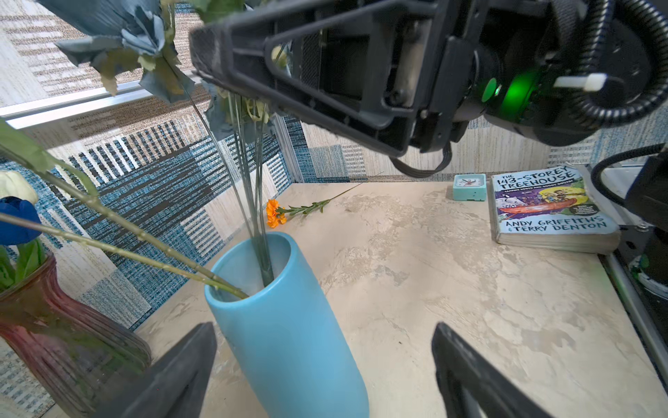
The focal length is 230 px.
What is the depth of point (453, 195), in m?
0.52
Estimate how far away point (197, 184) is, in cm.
60.6
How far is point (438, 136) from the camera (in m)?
0.12
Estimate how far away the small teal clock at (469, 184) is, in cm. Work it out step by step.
Real size ≈ 6.3 cm
Opposite edges: (469, 173), (469, 200)
Apparent size = 200 - 173 = 27 px
Depth = focal length × real size / apparent size = 230 × 6.3 / 27 = 53.7 cm
